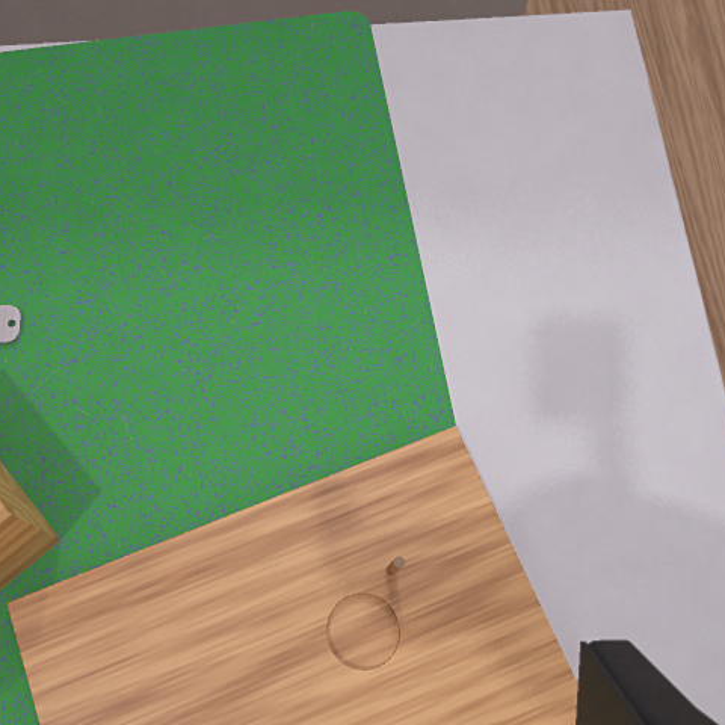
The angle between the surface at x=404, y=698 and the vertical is 90°.
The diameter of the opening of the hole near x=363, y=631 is 31 mm.
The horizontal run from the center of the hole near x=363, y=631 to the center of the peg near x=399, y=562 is 27 mm.
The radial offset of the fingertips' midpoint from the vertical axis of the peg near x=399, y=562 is 58 mm.
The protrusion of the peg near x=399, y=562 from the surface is 32 mm.
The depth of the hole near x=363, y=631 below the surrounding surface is 6 mm.
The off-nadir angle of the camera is 20°.
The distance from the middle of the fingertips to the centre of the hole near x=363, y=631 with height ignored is 34 mm.
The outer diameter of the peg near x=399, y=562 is 4 mm.
